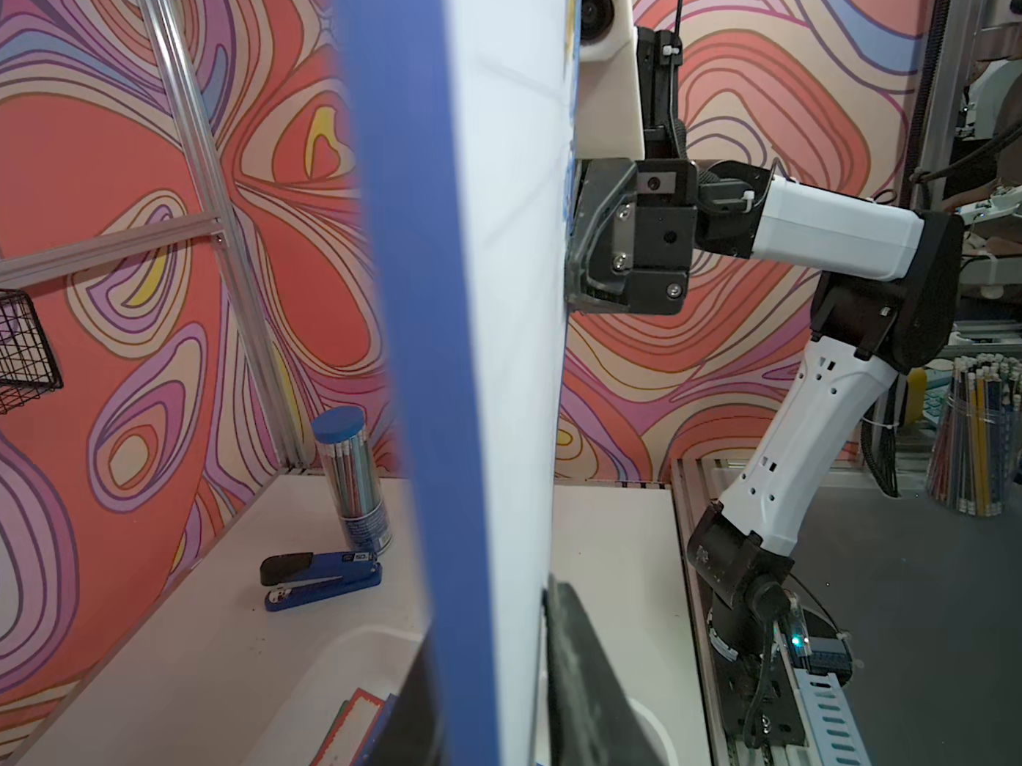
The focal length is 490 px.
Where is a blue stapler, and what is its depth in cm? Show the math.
Position in the image: (304, 577)
Endpoints: (264, 586), (377, 558)
Size in pixels = sqrt((377 - 264)^2 + (586 - 558)^2) = 116 px
Physical size: about 14.9 cm
Depth = focal length * physical size / size in pixels = 490 * 14.9 / 116 = 62.9 cm
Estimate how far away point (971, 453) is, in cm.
62.2
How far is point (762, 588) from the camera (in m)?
0.453
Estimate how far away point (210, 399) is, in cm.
85.0
